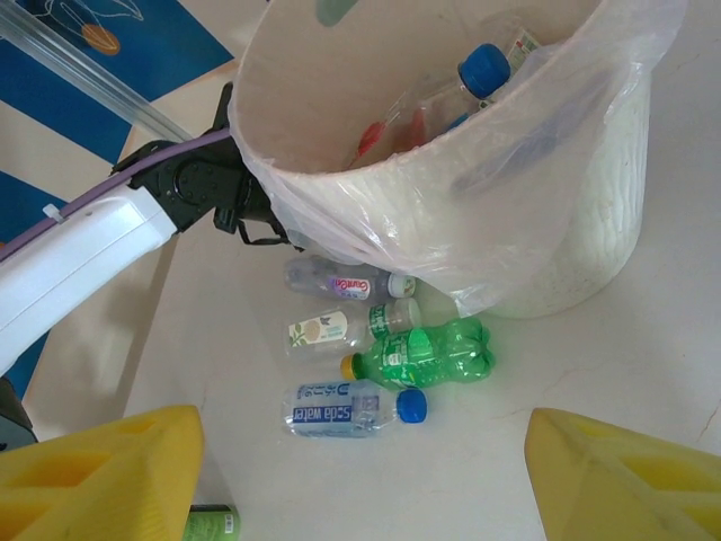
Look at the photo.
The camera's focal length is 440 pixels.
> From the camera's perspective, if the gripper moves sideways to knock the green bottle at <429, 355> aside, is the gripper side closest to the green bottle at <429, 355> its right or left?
right
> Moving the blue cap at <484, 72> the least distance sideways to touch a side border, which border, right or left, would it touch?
right
